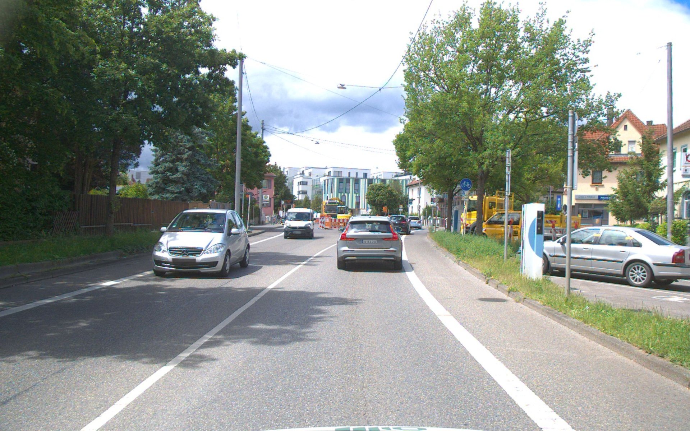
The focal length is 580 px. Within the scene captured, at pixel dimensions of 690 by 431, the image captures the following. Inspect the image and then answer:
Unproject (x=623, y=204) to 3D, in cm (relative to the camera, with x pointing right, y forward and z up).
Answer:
(1815, 3866, 49)

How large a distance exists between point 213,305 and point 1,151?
1264 centimetres

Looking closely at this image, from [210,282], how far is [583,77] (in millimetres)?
17917

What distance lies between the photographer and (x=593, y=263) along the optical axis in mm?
15465

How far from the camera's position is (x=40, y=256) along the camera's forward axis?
45.0 ft

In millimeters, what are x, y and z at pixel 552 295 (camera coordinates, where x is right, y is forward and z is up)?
(3459, 9944, -1368)

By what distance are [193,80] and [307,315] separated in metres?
14.8

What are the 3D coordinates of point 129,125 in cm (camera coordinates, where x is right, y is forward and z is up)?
(-655, 1721, 245)

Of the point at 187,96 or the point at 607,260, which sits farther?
the point at 187,96

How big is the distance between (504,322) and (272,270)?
28.4ft

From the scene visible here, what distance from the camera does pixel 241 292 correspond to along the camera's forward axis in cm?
1141

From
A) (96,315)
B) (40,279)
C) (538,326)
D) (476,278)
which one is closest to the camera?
(538,326)

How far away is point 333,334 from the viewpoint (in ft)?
24.2

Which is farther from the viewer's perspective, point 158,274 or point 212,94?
point 212,94

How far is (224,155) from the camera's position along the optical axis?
4904cm

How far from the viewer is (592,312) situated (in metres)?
8.40

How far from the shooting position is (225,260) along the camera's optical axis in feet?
46.2

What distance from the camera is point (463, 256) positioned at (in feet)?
61.0

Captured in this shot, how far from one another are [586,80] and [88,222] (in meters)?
21.6

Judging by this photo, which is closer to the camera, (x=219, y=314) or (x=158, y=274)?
(x=219, y=314)

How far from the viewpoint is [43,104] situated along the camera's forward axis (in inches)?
675

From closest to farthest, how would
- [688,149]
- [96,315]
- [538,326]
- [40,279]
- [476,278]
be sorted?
[538,326]
[96,315]
[40,279]
[476,278]
[688,149]

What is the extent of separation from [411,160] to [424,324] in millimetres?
37584
